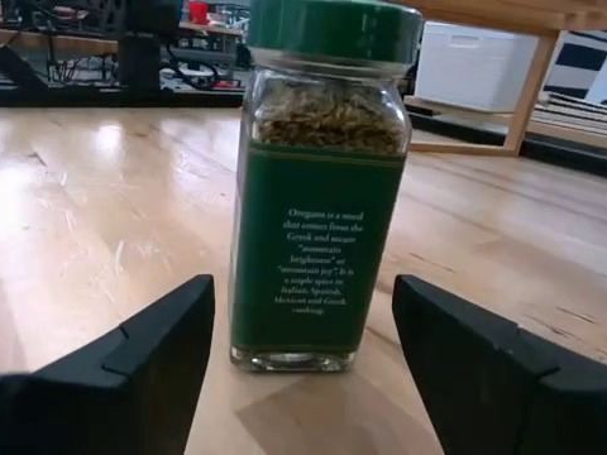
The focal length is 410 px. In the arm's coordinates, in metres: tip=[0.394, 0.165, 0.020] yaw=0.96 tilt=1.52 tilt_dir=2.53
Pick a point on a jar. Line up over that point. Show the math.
Jar: at (318, 190)
Spot straight below the gripper: (295, 396)
Error right in the picture: about 0.001 m
Error up in the picture: about 0.008 m
Picture right, in the arm's axes = (cos(yaw), sin(yaw)) = (cos(0.96), sin(0.96)) = (0.574, 0.819)
Picture up, in the arm's axes = (-sin(yaw), cos(yaw)) = (-0.819, 0.574)
Move = error right * picture right + error up * picture up = 0.001 * (0.574, 0.819) + 0.008 * (-0.819, 0.574) = (-0.006, 0.005) m
New position = tip + move = (0.394, 0.165) + (-0.006, 0.005) = (0.388, 0.170) m
Distance to move = sqrt((-0.006)^2 + 0.005^2) = 0.008 m
Lined up to begin with (within 0.02 m)? 0.008 < 0.02, so yes
